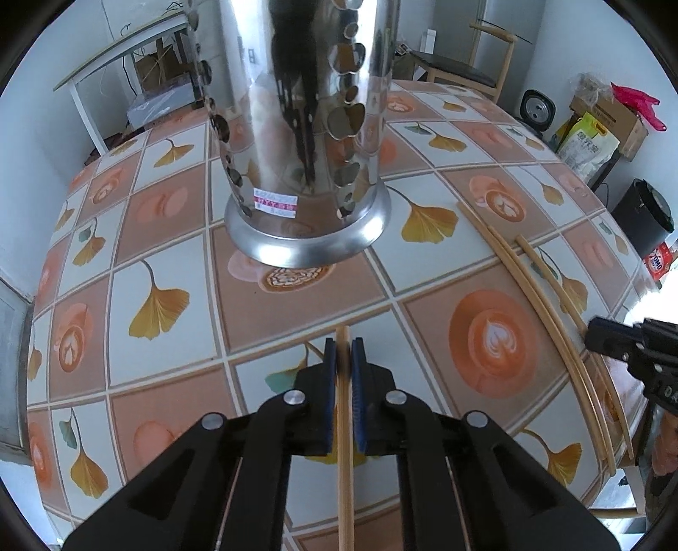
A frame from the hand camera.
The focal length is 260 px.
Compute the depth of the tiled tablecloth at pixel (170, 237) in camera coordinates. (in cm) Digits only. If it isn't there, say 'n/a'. 16.5
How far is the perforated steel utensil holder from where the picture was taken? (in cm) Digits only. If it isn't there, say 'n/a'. 8.8
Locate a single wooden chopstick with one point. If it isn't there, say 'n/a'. (343, 445)
